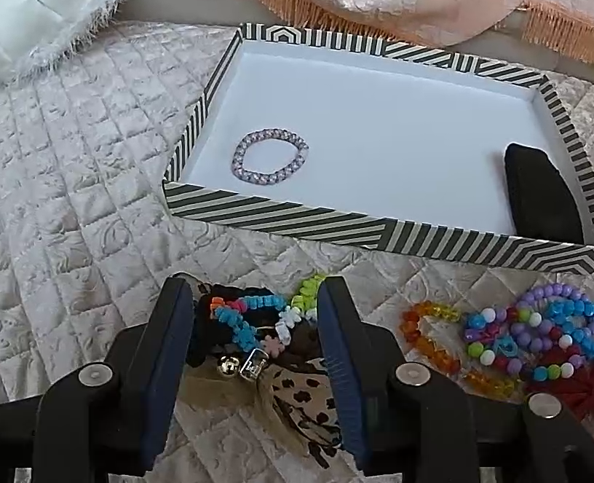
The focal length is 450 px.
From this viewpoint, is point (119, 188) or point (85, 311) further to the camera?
point (119, 188)

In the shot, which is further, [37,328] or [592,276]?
[592,276]

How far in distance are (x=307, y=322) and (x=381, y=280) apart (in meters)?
0.067

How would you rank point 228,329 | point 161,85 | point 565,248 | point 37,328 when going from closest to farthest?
point 228,329
point 37,328
point 565,248
point 161,85

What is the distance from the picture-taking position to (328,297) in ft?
0.370

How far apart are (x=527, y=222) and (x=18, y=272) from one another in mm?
364

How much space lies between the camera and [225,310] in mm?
222

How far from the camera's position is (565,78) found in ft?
1.538

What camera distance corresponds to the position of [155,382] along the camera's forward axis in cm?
8.0

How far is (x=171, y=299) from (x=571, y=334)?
260 millimetres

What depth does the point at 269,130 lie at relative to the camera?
0.355 m

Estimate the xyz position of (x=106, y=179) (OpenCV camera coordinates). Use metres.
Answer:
(-0.150, -0.046, 0.328)

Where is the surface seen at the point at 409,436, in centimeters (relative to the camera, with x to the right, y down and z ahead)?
(2.1, 3.6, 7.4)

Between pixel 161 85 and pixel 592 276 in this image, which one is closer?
pixel 592 276

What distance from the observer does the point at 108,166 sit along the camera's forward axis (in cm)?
33.7

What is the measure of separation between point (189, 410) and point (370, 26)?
1.389 ft

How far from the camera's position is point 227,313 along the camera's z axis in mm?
220

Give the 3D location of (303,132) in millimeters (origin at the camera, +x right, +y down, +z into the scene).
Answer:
(6, -90, 365)

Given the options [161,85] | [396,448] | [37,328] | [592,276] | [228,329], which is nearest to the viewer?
[396,448]

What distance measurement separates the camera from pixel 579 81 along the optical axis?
0.467 m

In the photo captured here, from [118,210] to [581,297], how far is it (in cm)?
34.7

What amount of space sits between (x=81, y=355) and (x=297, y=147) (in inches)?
8.80

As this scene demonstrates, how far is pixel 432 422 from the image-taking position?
7.1 cm
